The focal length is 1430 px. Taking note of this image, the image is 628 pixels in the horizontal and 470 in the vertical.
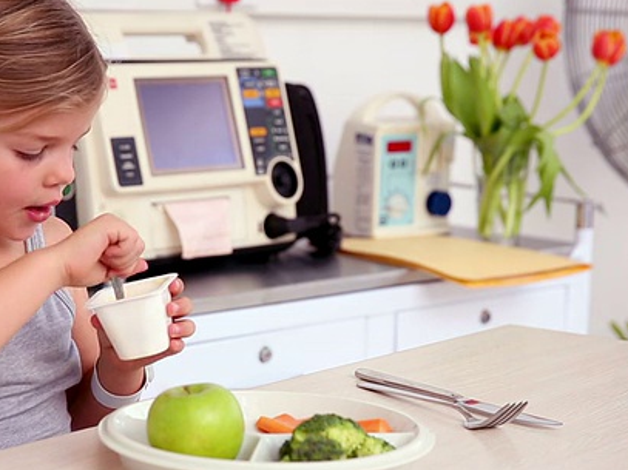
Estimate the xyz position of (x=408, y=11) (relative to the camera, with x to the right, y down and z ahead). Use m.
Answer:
(0.19, -0.44, 2.82)

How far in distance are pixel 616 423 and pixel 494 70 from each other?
1387 mm

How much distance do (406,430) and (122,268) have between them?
31 cm

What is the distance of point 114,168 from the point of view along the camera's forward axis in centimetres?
200

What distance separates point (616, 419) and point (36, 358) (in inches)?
22.1

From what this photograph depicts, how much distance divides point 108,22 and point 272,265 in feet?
1.48

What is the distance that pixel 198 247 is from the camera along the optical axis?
6.81ft

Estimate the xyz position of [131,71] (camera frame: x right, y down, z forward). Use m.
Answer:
(-0.26, -0.24, 2.06)

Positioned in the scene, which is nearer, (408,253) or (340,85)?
(408,253)

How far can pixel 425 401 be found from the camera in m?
1.29

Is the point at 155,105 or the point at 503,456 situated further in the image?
the point at 155,105

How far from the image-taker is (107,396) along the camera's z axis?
56.4 inches

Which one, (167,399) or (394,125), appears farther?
(394,125)

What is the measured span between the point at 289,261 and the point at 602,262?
1397 mm

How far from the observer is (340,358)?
215 cm

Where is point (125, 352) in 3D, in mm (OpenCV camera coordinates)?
(-157, 98, 1182)

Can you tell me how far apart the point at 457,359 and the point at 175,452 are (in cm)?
53

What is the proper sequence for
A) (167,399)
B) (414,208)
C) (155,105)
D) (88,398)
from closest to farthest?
(167,399) → (88,398) → (155,105) → (414,208)

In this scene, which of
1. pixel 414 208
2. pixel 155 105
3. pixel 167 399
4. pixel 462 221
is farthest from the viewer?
pixel 462 221

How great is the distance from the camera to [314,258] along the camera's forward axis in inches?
90.6

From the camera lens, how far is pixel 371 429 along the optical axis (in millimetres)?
1105

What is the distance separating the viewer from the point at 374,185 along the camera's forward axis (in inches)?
95.5

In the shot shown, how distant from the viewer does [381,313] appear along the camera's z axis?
2196mm
